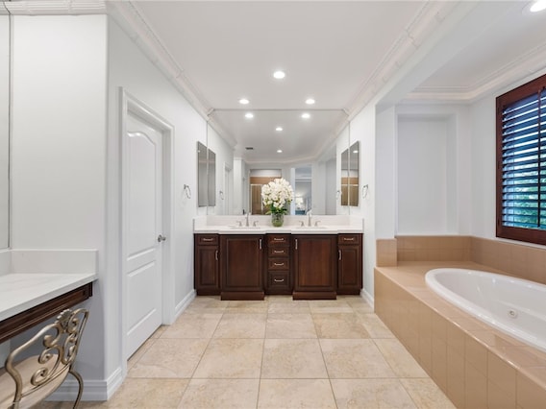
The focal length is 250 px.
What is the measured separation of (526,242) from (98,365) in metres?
3.64

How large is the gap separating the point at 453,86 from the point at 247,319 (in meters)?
3.45

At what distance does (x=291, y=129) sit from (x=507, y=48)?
90.1 inches

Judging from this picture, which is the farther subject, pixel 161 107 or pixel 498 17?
pixel 161 107

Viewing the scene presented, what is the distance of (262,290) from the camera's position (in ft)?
10.5

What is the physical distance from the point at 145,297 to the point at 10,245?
100cm

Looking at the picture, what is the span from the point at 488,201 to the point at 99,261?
3701mm

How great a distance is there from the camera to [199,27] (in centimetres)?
188

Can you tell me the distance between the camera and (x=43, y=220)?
1.56m

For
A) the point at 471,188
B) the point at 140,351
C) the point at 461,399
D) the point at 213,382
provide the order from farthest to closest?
the point at 471,188 > the point at 140,351 > the point at 213,382 > the point at 461,399

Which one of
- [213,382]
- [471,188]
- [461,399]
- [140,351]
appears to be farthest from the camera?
[471,188]

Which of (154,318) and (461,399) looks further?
(154,318)

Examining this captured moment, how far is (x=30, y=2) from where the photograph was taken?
60.5 inches

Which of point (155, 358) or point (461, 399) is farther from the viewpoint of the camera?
point (155, 358)

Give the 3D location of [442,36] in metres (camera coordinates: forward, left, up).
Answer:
(1.67, -1.13, 1.12)

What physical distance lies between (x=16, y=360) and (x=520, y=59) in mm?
4422

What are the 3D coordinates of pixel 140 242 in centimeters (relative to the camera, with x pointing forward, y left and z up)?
(212, 110, -32)

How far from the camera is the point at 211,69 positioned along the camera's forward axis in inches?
96.5

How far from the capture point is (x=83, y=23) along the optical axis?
157cm

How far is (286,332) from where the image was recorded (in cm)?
238

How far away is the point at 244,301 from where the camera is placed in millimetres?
3122

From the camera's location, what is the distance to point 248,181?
12.1ft

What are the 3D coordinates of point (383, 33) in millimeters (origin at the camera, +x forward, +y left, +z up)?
(1936, -846, 1319)
